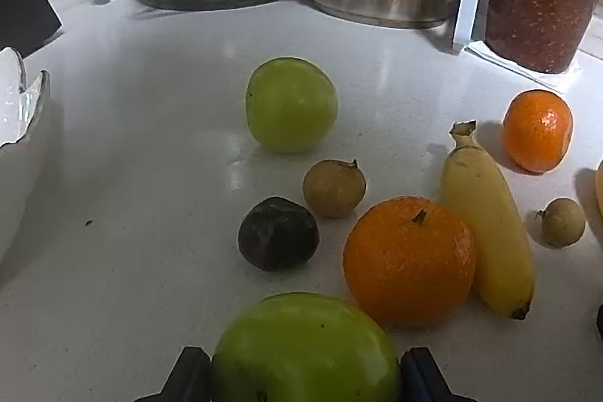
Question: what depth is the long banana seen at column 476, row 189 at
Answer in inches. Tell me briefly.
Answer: 7.2 in, roughly.

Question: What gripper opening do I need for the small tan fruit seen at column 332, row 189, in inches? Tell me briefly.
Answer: 1.1 in wide.

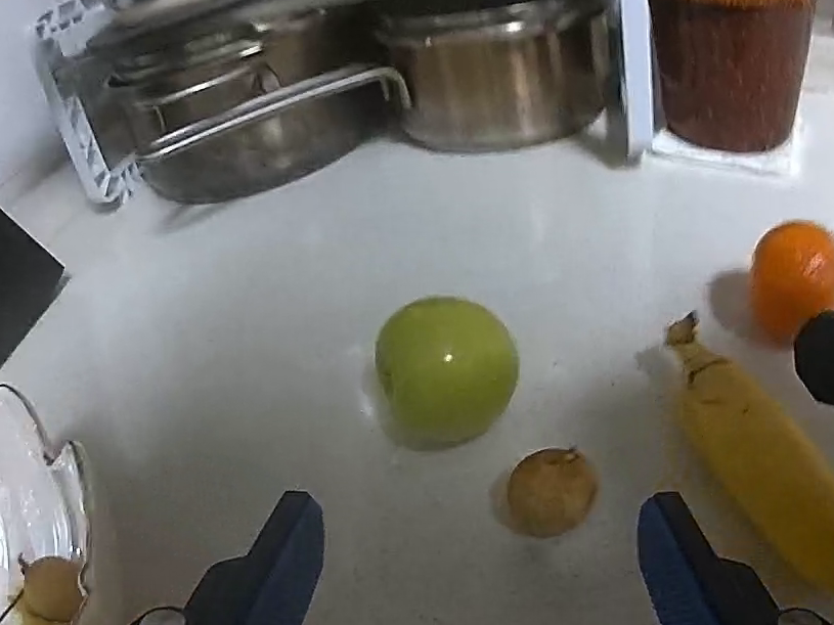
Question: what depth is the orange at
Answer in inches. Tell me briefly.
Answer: 8.1 in, roughly.

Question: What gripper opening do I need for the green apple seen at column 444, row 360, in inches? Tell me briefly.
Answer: 1.8 in wide.

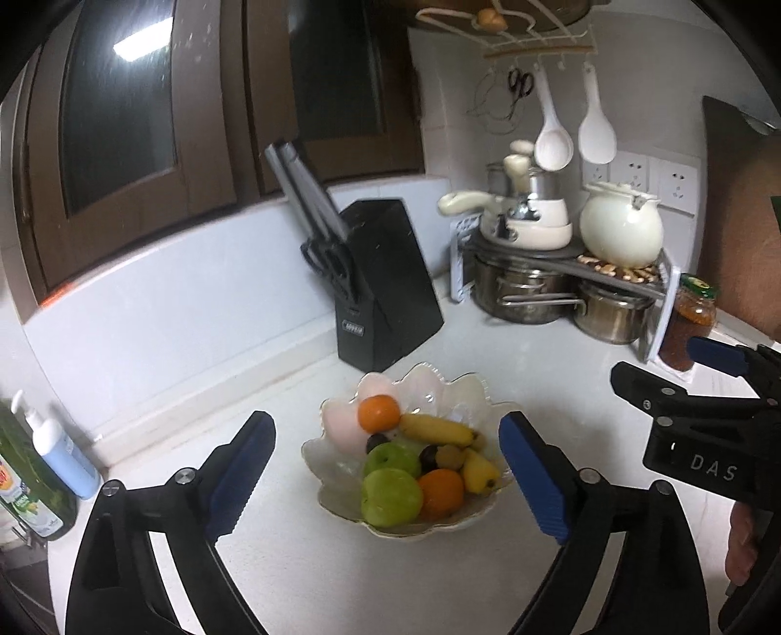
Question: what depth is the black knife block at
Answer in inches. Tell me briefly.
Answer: 16.2 in, roughly.

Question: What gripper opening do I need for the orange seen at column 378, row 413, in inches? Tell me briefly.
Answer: 1.7 in wide.

